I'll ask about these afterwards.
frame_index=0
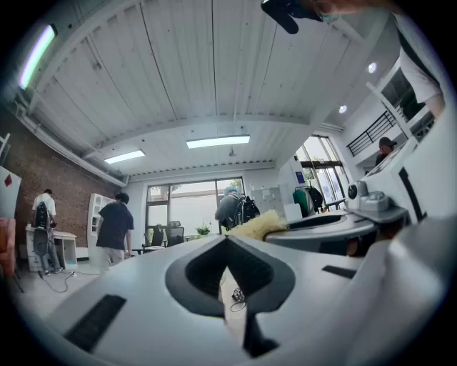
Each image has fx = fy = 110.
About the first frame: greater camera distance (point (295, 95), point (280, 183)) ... point (280, 183)
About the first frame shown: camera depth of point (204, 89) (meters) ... 1.29
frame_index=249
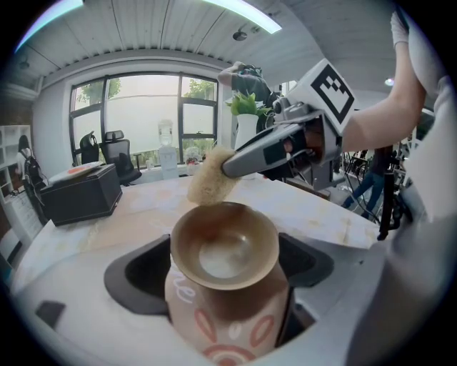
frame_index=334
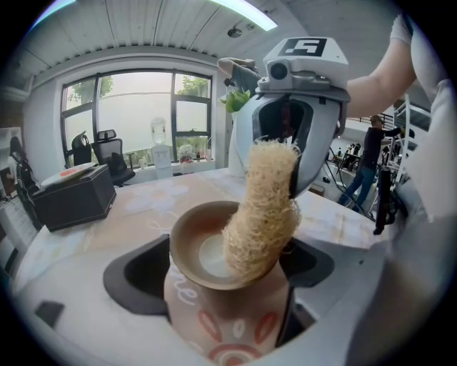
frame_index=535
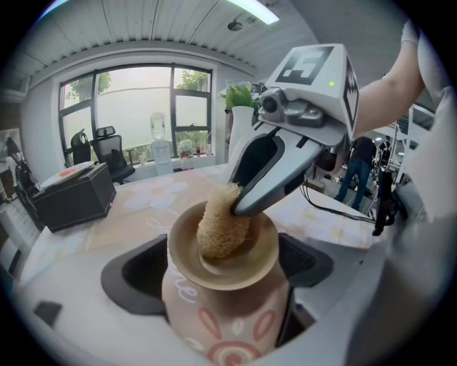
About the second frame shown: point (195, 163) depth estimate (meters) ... 2.25
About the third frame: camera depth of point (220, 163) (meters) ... 2.62
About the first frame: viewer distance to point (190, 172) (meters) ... 3.44
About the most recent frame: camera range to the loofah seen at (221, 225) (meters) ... 0.12
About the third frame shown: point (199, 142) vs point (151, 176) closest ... point (151, 176)
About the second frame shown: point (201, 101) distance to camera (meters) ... 2.20
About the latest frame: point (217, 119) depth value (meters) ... 2.31
